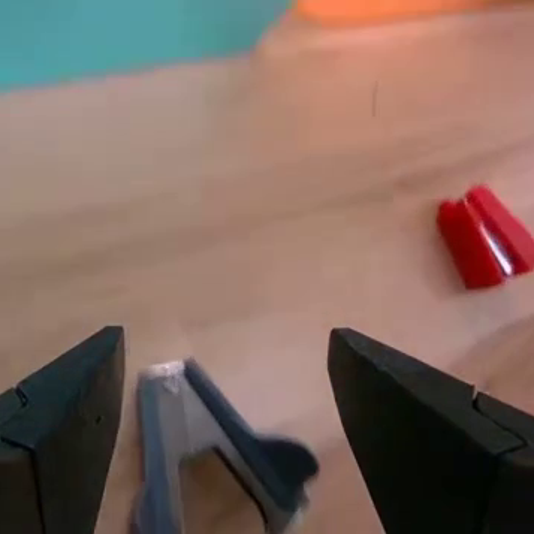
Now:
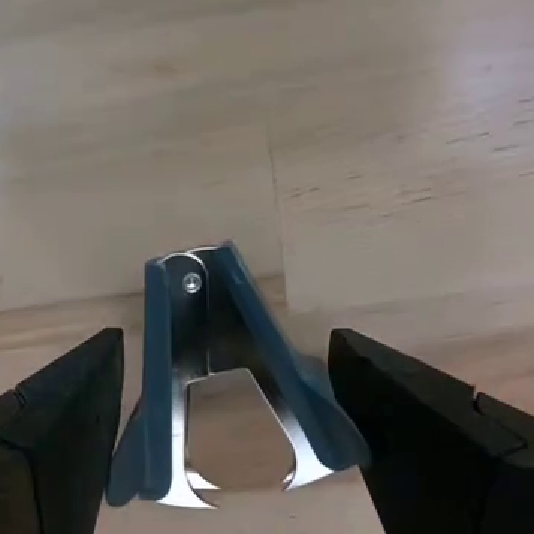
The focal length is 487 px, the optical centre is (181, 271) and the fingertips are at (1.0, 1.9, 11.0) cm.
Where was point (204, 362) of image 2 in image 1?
[187, 443]
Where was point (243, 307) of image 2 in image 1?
[209, 399]
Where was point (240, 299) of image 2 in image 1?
[206, 394]
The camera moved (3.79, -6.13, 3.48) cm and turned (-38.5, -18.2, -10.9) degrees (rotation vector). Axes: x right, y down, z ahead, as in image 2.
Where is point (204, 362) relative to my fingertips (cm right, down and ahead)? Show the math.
Match in image 1: (187, 443)
Lens distortion: small
Without the rotation = (187, 443) rotated by (38.5, 18.2, 10.9) degrees = (351, 116)
Shift in y = 116 − 362 = -246 px
Pixels from centre = 116 − 271 = -155 px
Depth = (focal length × move down − pixels from centre × move ahead) / shift = (487 × (-6.13) − (-155) × 3.48) / (-246) = (-2985.31 − (-539.4)) / (-246) = -2445.91 / (-246) = 9.9 cm
Right of the camera = (x − centre x) × depth / focal length = (204 − 181) × 9.9 / 487 = 0.5 cm
Down from the camera = (y − centre y) × depth / focal length = (362 − 271) × 9.9 / 487 = 1.8 cm
From the fingertips = (right, down, depth) − fingertips = (0.5, 1.8, 9.9) − (1.0, 1.9, 11.0) = (-0.5, -0.1, -1.1) cm
If I closed now, would that point be between the fingertips? yes
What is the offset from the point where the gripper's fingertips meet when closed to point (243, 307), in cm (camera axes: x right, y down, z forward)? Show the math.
Match in image 1: (209, 399)
Lens distortion: small
Without the rotation = (209, 399) rotated by (38.5, 18.2, 10.9) degrees = (390, 73)
Shift in y = 73 − 307 = -234 px
Pixels from centre = 73 − 271 = -198 px
Depth = (focal length × move down − pixels from centre × move ahead) / shift = (487 × (-6.13) − (-198) × 3.48) / (-234) = (-2985.31 − (-689.04)) / (-234) = -2296.27 / (-234) = 9.8 cm
Right of the camera = (x − centre x) × depth / focal length = (243 − 181) × 9.8 / 487 = 1.2 cm
Down from the camera = (y − centre y) × depth / focal length = (307 − 271) × 9.8 / 487 = 0.7 cm
From the fingertips = (right, down, depth) − fingertips = (1.2, 0.7, 9.8) − (1.0, 1.9, 11.0) = (0.2, -1.2, -1.2) cm
If I closed now, would that point be between the fingertips? maybe
